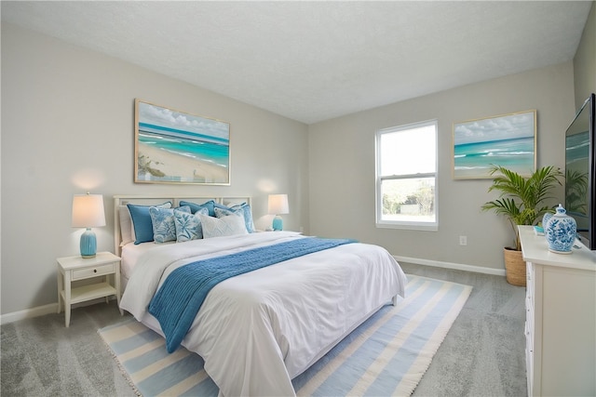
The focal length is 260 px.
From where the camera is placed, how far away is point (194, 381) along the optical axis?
59.8 inches

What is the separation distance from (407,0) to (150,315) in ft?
10.0

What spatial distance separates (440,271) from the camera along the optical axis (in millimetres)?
3639

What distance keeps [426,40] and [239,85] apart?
7.31ft

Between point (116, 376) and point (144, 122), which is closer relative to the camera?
point (116, 376)

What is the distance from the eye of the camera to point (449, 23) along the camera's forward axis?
2.28 metres

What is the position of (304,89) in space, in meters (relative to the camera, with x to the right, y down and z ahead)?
(0.08, -1.51, 3.65)

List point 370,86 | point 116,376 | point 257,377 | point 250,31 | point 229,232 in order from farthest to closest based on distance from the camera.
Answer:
point 370,86, point 229,232, point 250,31, point 116,376, point 257,377

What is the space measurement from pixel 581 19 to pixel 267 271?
11.0 ft

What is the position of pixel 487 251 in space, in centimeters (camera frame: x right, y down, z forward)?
(249, 70, 346)

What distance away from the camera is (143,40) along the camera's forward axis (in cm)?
250

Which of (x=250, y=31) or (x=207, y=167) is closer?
(x=250, y=31)

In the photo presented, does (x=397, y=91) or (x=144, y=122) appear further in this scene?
(x=397, y=91)

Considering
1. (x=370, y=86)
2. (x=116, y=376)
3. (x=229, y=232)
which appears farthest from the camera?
(x=370, y=86)

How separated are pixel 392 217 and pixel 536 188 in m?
1.85

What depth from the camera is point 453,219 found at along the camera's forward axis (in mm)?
3715

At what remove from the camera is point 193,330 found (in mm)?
1552

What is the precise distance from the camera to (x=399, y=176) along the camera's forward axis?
4273mm

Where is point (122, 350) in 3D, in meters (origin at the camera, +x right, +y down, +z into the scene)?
(-1.22, 1.05, 1.83)

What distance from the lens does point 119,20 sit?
223 centimetres

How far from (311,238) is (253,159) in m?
1.96

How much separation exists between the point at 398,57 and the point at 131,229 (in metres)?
3.38

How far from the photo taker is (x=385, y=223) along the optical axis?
438 cm
